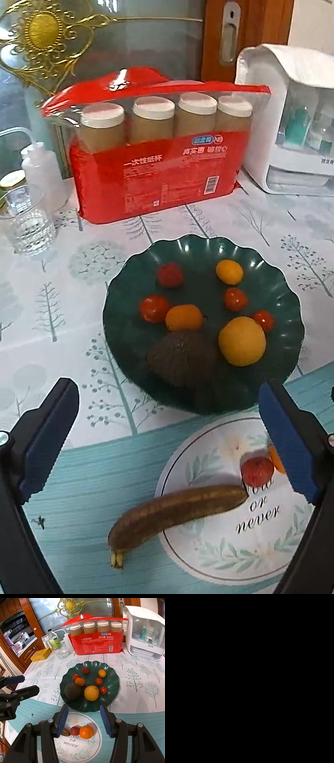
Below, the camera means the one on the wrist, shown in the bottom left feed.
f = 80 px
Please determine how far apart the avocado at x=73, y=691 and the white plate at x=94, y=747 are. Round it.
around 21 cm
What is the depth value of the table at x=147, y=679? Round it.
around 27 cm
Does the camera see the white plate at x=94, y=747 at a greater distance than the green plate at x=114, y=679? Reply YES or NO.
NO
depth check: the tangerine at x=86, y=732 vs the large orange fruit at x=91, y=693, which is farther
the large orange fruit
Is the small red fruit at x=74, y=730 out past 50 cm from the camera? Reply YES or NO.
NO
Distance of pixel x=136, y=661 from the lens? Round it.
around 34 cm
